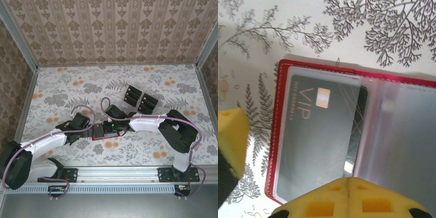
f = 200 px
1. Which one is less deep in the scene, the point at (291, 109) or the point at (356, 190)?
point at (356, 190)
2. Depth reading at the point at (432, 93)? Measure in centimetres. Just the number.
8.8
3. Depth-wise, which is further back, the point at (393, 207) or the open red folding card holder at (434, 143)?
open red folding card holder at (434, 143)
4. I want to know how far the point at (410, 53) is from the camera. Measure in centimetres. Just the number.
9.4
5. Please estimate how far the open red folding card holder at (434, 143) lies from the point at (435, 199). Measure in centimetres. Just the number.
2.8
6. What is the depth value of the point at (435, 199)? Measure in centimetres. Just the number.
8.8
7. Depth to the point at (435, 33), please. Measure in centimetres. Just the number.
8.7
